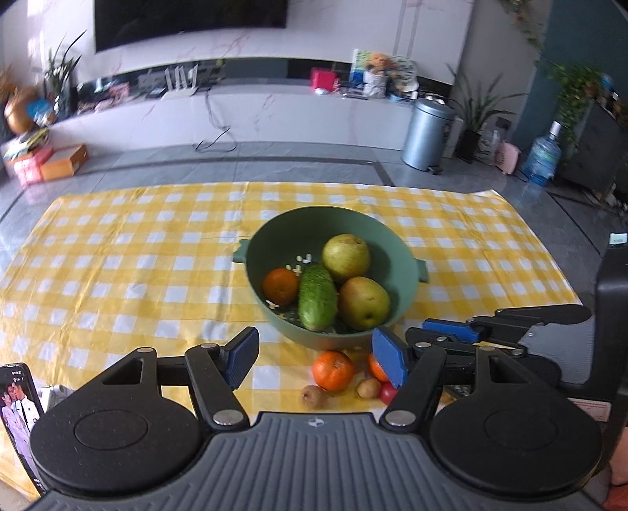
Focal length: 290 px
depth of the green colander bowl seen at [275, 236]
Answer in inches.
14 in.
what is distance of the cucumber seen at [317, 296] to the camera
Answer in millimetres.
264 mm.
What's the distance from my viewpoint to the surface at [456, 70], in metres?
1.52 m.
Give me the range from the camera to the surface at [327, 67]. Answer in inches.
60 in.
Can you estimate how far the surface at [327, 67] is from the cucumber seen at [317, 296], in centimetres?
177 cm.
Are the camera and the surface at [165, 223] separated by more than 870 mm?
Nope.
